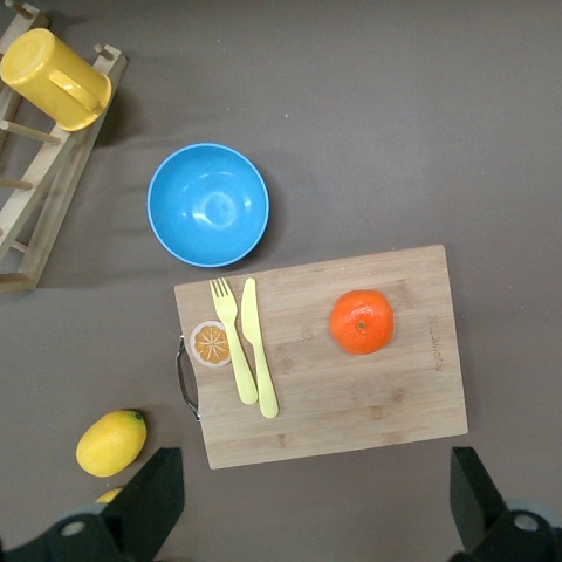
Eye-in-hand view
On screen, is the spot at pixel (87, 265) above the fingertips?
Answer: yes
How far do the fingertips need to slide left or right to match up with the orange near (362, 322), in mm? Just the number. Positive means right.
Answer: 26
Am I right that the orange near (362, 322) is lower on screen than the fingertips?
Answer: no
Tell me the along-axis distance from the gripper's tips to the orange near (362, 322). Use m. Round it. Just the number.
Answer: 0.33
